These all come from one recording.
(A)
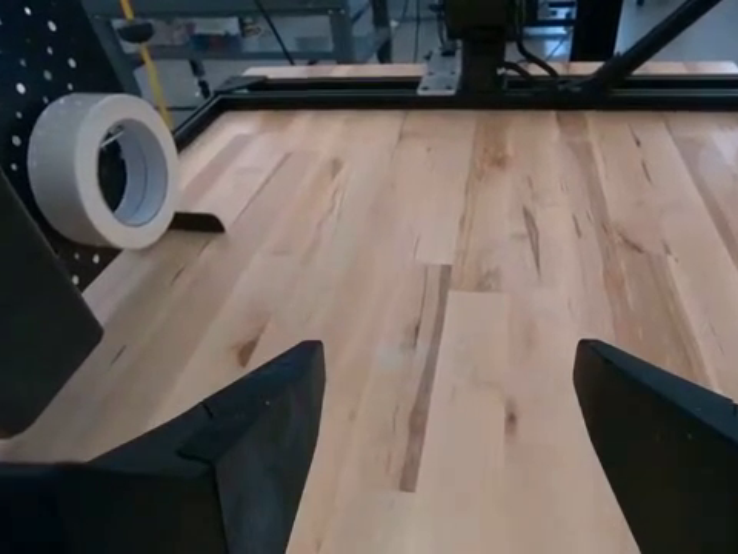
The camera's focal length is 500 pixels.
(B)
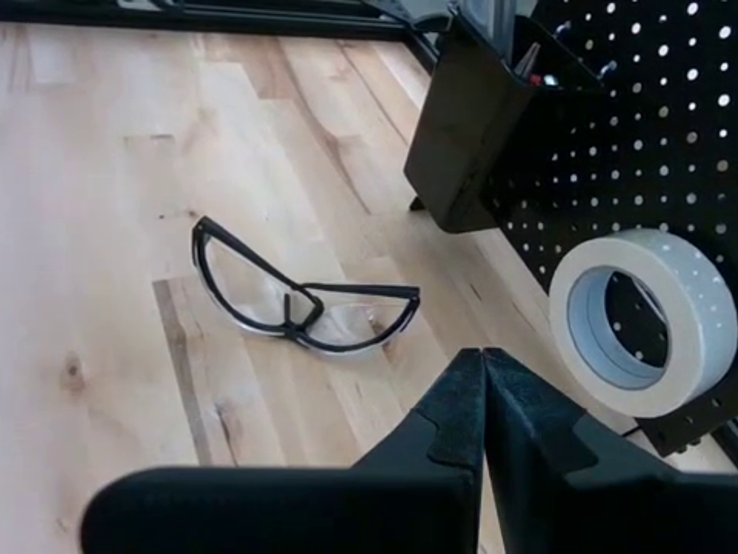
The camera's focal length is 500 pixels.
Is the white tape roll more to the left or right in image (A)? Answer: Left.
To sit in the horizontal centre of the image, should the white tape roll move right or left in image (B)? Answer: Left.
